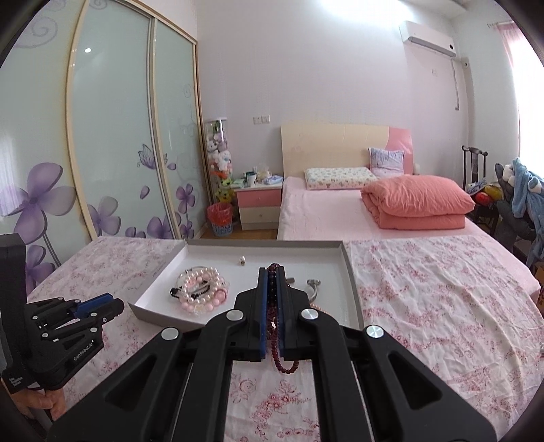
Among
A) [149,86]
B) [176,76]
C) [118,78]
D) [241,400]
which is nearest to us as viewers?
[241,400]

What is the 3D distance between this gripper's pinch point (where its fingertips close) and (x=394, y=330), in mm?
211

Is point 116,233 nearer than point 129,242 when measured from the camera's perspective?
No

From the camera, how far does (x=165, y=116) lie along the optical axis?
4.781 feet

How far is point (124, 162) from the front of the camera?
1089 millimetres

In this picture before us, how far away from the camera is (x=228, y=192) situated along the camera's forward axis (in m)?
2.175

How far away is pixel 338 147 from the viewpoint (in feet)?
6.669

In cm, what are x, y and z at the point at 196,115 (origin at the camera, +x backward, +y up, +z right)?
(-200.9, 116.2, -83.7)

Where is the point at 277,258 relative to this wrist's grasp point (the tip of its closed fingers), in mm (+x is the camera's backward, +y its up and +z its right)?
(-265, -36, 9)

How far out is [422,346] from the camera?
0.177m

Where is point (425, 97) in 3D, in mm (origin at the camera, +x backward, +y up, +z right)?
(-1687, 1495, 1868)

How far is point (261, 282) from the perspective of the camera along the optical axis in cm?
10.4

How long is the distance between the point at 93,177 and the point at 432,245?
146.2cm

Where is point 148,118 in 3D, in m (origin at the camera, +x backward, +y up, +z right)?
(-1.265, 0.780, -0.946)

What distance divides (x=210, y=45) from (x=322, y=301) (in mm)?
2715

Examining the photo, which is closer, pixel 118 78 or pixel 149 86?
pixel 118 78

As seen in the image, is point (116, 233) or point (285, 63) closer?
point (116, 233)

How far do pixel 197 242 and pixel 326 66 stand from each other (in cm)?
229.1

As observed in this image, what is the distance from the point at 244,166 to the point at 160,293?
212.2 cm

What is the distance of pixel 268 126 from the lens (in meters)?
2.104

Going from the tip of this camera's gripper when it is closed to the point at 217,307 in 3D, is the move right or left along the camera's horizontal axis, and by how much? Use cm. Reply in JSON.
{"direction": "left", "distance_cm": 8.2}

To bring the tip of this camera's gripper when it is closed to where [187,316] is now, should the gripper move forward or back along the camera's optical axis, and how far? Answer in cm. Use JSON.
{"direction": "forward", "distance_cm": 14.2}

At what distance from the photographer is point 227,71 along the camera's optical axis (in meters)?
1.875

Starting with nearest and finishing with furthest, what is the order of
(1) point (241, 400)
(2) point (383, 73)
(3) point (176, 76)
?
(1) point (241, 400), (3) point (176, 76), (2) point (383, 73)

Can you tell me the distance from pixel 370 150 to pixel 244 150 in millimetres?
1352

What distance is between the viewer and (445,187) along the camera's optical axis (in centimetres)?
95.2

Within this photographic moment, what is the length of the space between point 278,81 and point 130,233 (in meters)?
1.998
